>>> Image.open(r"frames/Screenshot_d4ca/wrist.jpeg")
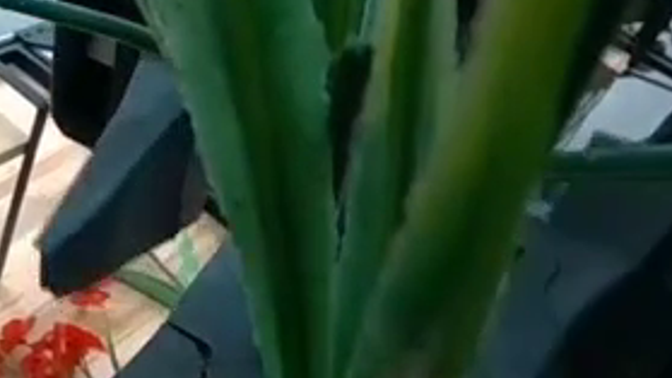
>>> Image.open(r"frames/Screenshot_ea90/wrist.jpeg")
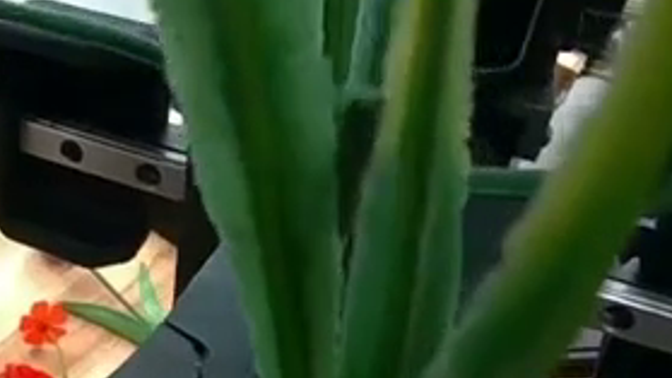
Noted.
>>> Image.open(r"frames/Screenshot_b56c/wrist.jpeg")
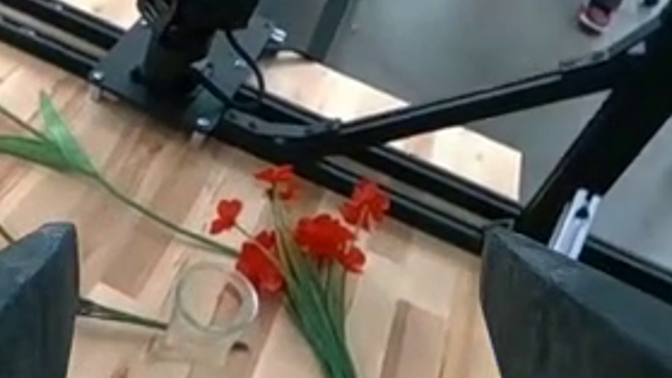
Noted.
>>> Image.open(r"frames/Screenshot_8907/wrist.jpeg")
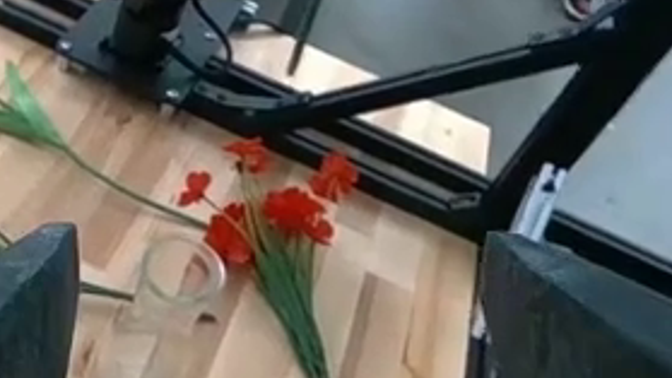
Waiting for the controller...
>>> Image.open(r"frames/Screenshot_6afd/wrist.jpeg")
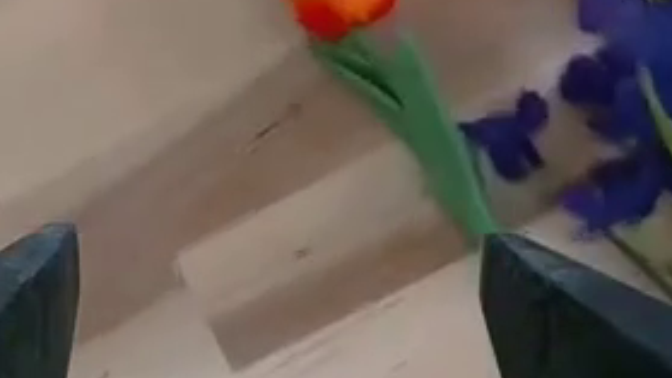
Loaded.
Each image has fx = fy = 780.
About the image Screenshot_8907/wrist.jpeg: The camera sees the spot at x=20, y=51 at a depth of 680 millimeters.
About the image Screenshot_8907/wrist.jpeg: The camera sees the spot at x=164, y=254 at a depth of 588 millimeters.
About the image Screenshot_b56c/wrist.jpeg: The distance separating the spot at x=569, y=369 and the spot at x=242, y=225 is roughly 576 millimeters.
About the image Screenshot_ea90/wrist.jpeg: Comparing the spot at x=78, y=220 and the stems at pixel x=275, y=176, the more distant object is the spot at x=78, y=220.
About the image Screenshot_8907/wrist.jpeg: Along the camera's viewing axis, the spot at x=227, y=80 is 746 millimeters out.
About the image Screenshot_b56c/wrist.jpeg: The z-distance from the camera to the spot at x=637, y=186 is 2549 millimeters.
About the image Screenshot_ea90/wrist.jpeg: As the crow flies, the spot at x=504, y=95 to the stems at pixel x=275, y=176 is 110 millimeters.
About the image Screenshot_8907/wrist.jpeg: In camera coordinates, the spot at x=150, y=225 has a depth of 607 millimeters.
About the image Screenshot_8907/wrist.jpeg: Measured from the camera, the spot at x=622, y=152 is 2654 millimeters away.
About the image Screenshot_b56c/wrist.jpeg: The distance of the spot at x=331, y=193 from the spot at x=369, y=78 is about 1659 millimeters.
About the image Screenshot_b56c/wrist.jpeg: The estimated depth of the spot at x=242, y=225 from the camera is 661 millimeters.
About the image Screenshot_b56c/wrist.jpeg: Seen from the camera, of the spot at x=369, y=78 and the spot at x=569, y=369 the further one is the spot at x=369, y=78.
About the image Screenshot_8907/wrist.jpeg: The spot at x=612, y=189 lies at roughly 2492 millimeters from the camera.
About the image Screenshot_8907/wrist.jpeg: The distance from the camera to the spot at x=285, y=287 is 600 millimeters.
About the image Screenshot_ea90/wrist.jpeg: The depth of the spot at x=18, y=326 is 573 millimeters.
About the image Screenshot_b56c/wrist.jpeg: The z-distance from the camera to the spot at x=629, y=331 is 84 millimeters.
